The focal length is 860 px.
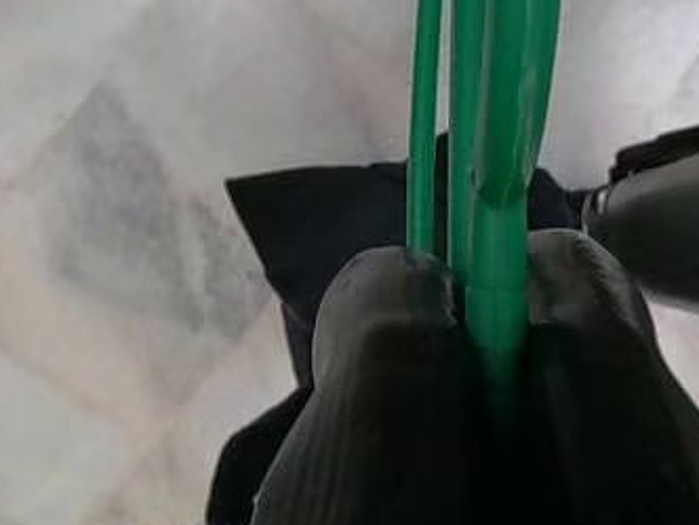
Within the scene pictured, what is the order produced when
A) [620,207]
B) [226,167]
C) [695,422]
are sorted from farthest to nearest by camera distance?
[226,167] > [620,207] > [695,422]

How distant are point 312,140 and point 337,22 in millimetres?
104

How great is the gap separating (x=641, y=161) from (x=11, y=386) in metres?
0.62

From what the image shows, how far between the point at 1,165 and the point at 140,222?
13.3cm

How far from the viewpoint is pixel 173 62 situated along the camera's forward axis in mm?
746

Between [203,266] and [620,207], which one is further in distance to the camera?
[203,266]

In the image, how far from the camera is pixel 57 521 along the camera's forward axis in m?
0.82

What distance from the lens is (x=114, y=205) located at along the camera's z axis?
0.77 meters

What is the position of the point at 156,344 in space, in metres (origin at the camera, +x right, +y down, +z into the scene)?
(-0.173, 0.074, 0.785)

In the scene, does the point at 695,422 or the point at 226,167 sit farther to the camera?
the point at 226,167

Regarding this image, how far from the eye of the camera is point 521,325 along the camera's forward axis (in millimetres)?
71

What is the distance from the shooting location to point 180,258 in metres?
0.77

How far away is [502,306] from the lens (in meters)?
0.07

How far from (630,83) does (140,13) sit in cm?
42.8

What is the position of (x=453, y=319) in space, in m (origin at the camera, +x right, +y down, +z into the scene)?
(0.009, 0.005, 0.071)

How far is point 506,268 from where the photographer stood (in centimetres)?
7.1

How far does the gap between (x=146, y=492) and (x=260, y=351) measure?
0.17m

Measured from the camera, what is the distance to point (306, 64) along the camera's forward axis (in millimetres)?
736

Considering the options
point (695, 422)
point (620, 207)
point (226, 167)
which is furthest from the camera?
point (226, 167)

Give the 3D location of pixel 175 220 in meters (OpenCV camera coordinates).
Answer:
(-0.154, -0.038, 0.767)

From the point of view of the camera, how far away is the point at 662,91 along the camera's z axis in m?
0.71

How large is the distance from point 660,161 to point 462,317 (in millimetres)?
354
